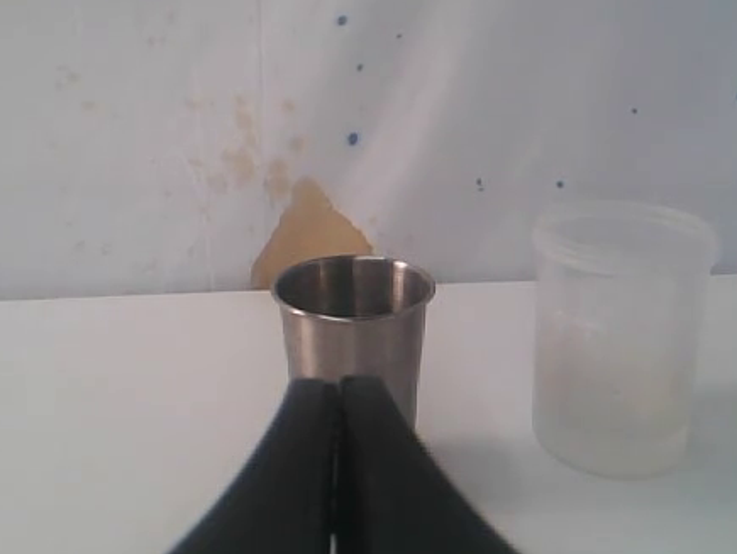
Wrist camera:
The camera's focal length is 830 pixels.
Question: What's the distance from my viewpoint to the wall near column 39, row 53 in cm?
Answer: I'd estimate 65 centimetres.

Question: Relative to the camera, is the point at column 551, row 83 nearer than the point at column 351, row 507? Yes or no?
Answer: No

Question: Determine whether the point at column 575, row 244 is positioned at a distance of less than 20 centimetres from the camera. Yes or no?
Answer: No

Question: If you stretched a string from the point at column 575, row 244 straight to the wall near column 39, row 53, how long would it be in cm?
Answer: Best guess: 45 centimetres.

